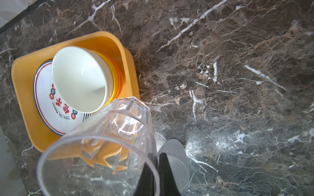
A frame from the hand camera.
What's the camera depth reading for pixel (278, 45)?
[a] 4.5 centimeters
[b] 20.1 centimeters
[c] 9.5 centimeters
[b]
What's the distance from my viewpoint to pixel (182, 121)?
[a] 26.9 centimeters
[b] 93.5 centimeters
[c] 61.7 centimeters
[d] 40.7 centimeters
[a]
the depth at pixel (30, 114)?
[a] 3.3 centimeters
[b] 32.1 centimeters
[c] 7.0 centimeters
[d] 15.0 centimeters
[b]
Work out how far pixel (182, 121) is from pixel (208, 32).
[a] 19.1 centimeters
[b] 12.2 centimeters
[a]
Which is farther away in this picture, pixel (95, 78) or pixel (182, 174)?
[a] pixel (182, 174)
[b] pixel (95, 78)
[b]
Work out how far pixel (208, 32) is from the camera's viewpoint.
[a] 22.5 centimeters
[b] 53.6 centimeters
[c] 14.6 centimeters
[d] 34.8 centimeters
[a]
